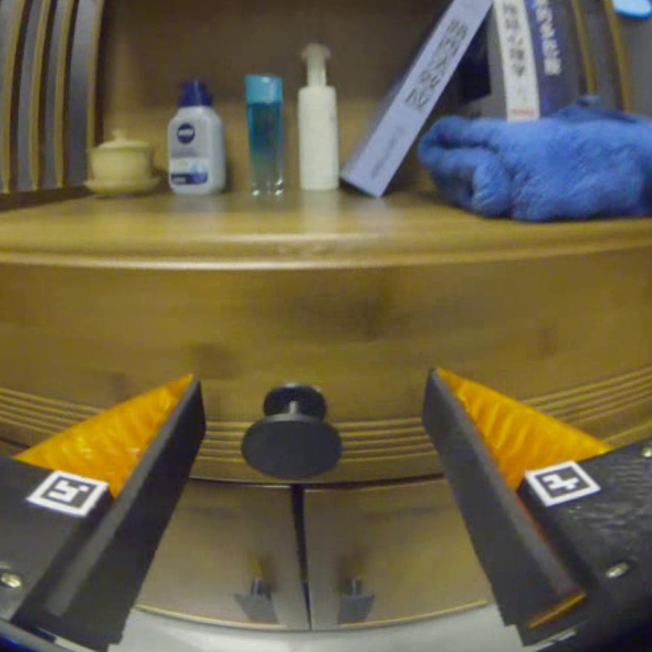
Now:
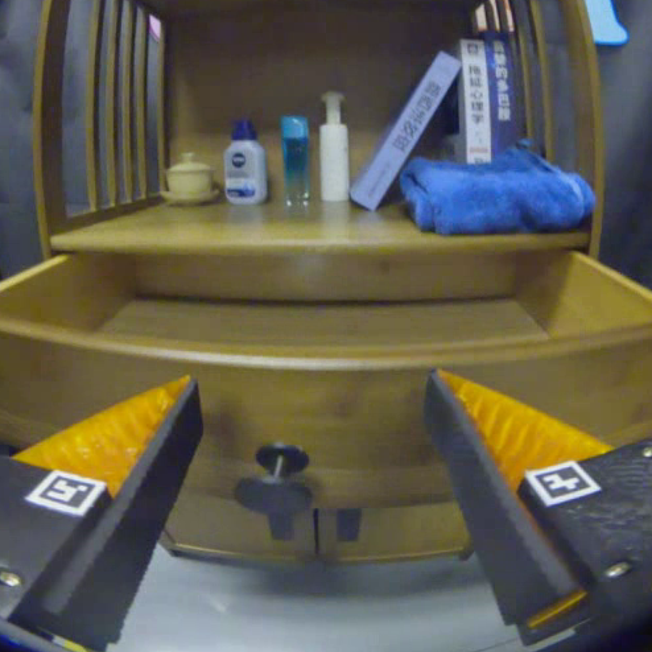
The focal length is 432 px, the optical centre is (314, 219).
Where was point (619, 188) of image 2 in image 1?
hidden
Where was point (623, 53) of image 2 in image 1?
[648, 26]
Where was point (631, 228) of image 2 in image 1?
out of view
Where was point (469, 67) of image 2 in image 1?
[502, 6]
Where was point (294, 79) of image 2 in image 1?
[266, 41]
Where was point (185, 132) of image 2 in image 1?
[123, 108]
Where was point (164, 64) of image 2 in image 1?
[101, 24]
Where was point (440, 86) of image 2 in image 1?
[466, 26]
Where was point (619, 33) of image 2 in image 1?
[643, 4]
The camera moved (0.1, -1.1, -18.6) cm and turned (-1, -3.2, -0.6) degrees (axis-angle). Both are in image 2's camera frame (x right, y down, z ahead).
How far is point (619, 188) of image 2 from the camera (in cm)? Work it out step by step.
Match in image 1: hidden, so can't triangulate
Depth: about 75.1 cm
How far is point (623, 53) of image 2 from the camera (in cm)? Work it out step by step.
Match in image 1: (648, 26)
Lens distortion: too large to triangulate
Depth: about 69.0 cm
